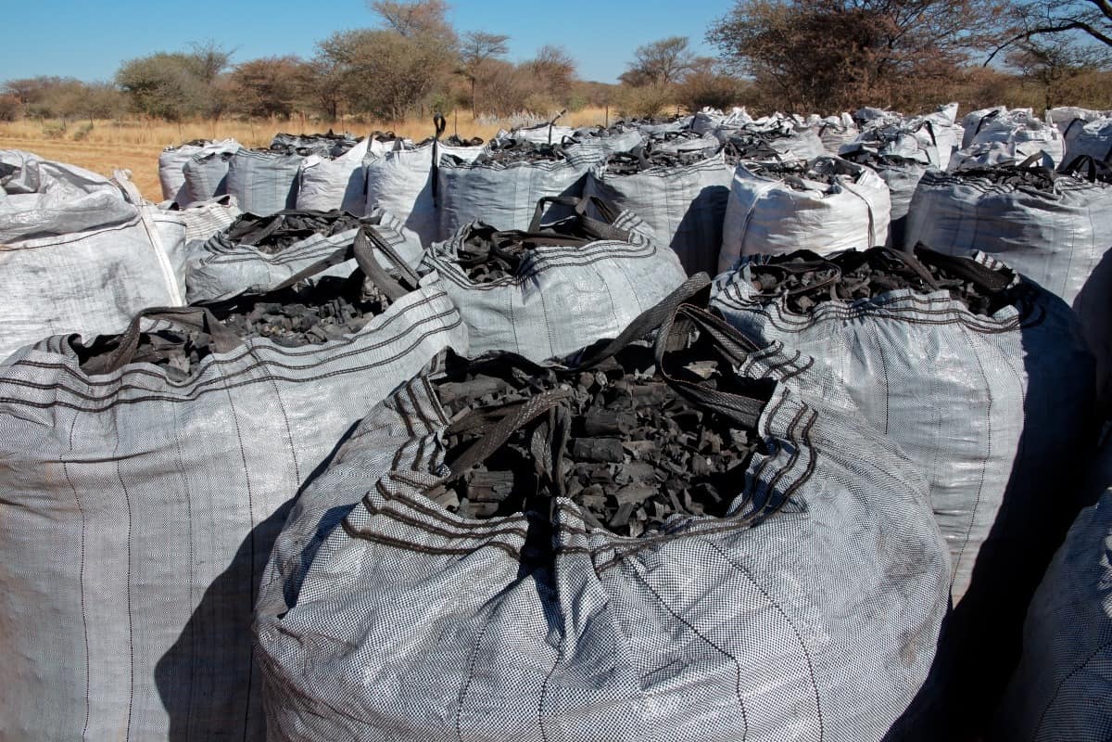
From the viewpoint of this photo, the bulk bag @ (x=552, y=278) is 301 centimeters away.
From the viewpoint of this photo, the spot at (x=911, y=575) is 185 centimeters away.
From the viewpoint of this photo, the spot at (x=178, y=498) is 222 centimeters away.
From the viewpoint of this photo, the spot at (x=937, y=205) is 386 centimeters away.
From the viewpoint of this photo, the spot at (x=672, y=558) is 170 centimeters away.
